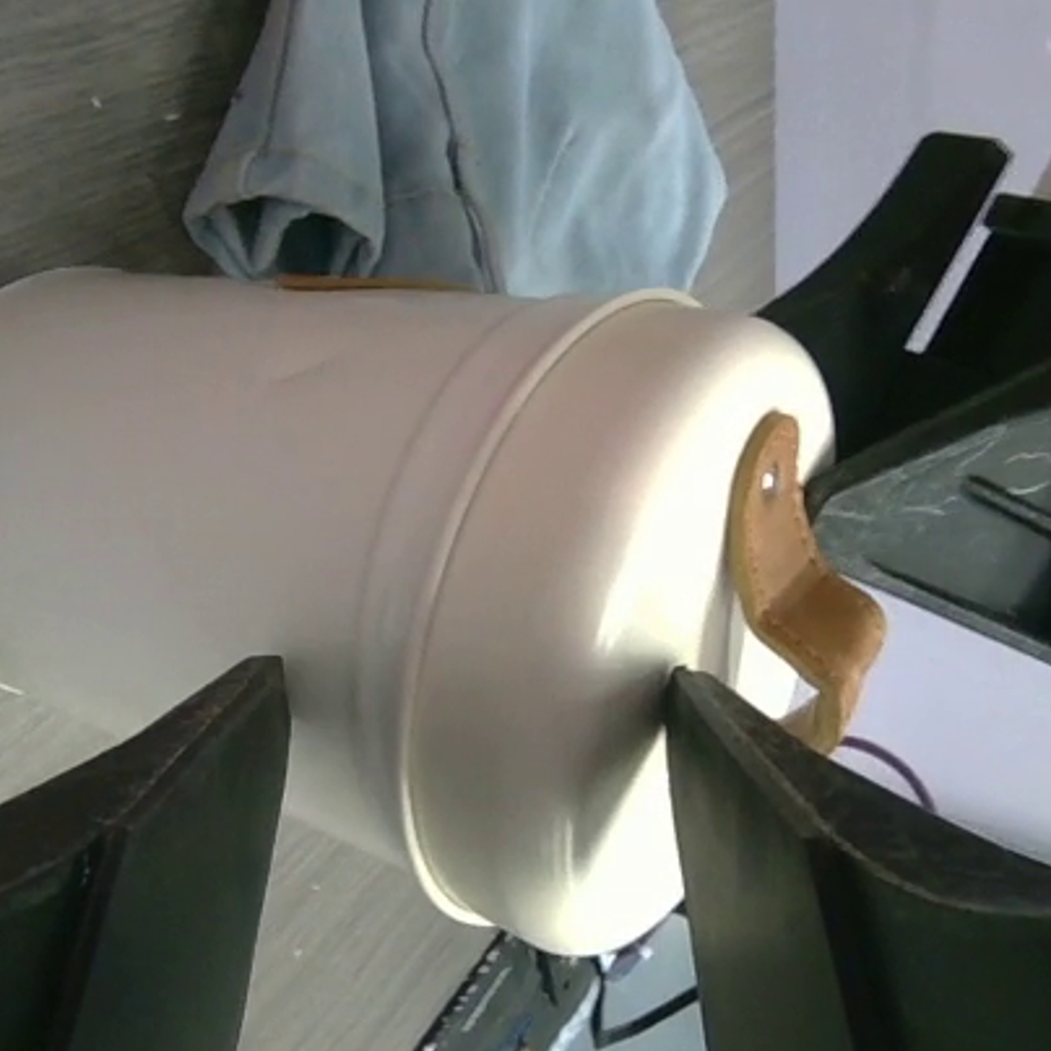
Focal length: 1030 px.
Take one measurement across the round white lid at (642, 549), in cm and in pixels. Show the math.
Actual size ≈ 9.6 cm
Opposite edges: (532, 943), (708, 314)
Size in the image = √((708 - 532)² + (943 - 314)²) = 653 px
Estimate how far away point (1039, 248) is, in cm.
24.2
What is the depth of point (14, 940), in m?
0.06
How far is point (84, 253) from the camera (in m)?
0.24
